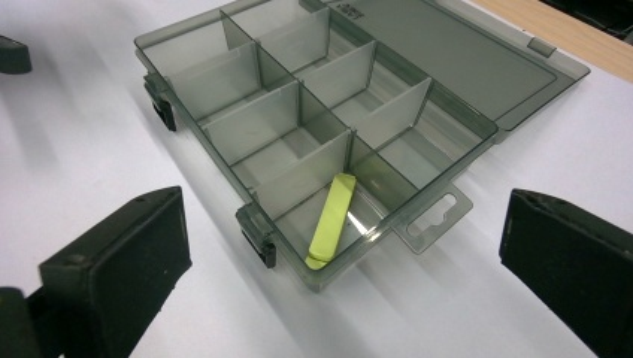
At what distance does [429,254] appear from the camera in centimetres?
17.9

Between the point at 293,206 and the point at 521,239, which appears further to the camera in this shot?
the point at 293,206

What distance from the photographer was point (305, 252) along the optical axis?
17.7cm

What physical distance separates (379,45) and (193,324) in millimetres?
197

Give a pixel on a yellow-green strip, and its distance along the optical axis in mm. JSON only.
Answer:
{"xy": [333, 220], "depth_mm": 175}

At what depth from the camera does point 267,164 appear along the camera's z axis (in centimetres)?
20.8

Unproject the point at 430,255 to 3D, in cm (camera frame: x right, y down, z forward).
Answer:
(6.3, 4.3, 17.8)

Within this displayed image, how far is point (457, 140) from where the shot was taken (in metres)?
0.203

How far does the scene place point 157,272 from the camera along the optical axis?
0.073 m

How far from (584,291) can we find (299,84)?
0.533 feet

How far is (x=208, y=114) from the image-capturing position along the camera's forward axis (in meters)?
0.229

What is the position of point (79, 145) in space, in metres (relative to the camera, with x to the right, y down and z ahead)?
(-0.158, -0.022, 0.216)

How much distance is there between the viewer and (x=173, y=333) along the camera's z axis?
156mm

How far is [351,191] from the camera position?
0.185 m

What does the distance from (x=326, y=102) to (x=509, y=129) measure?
0.429 ft

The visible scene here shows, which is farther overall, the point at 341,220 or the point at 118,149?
the point at 118,149

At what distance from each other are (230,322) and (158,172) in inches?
4.15

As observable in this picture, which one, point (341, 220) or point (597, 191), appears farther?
point (597, 191)
